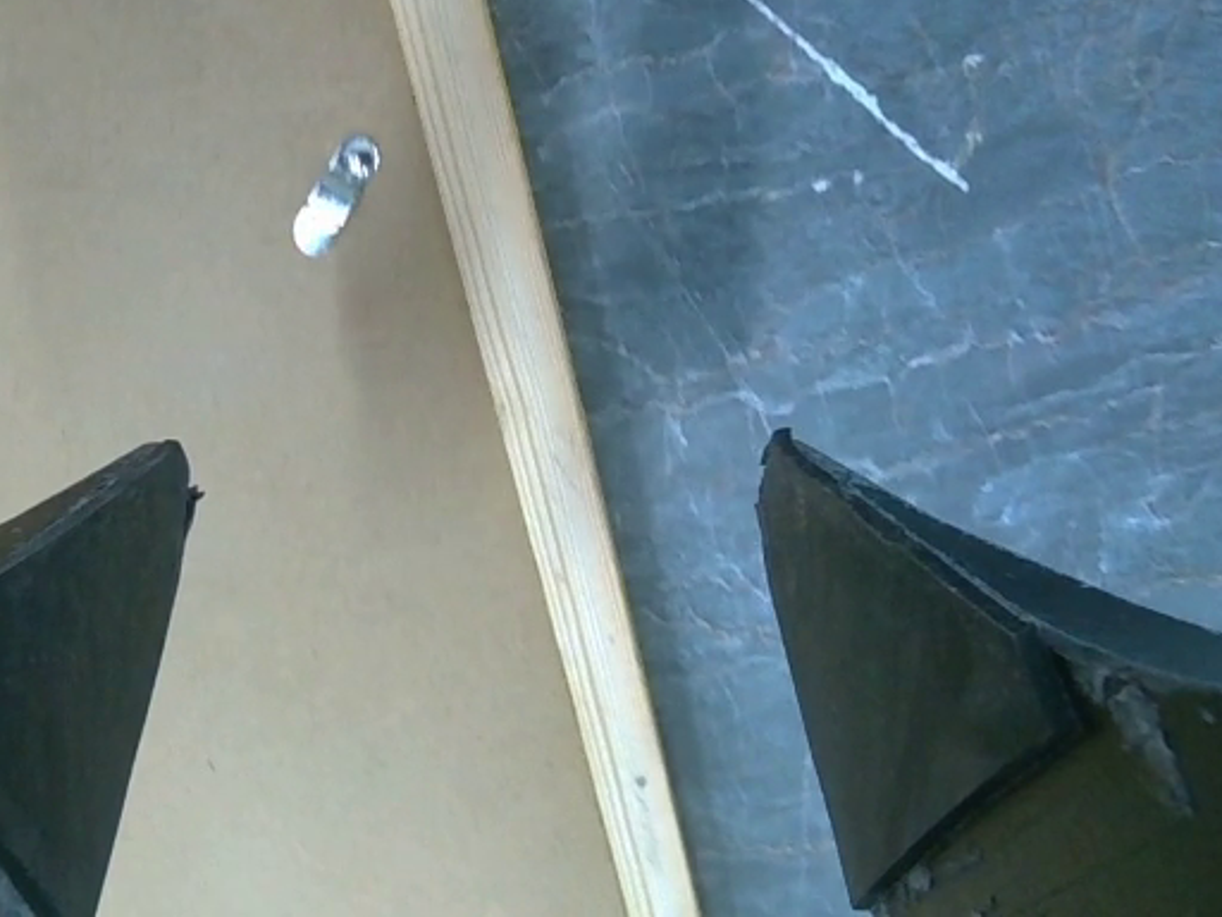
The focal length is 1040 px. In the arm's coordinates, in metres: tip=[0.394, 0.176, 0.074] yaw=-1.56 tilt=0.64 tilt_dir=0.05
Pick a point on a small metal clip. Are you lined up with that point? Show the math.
Small metal clip: at (356, 158)
Going straight down, the gripper lands at: (483, 358)
Error right in the picture ≈ -0.025 m
Error up in the picture ≈ 0.039 m
Picture right, in the arm's axes = (cos(yaw), sin(yaw)) = (cos(-1.56), sin(-1.56)) = (0.011, -1.000)
Picture up, in the arm's axes = (-sin(yaw), cos(yaw)) = (1.000, 0.011)
Move = error right · picture right + error up · picture up = -0.025 · (0.011, -1.000) + 0.039 · (1.000, 0.011) = (0.039, 0.025) m
New position = tip + move = (0.394, 0.176) + (0.039, 0.025) = (0.433, 0.201) m
Length of the move = √(0.039² + 0.025²) = 0.046 m
Lined up (within 0.02 m)? 0.046 ≥ 0.02, so no
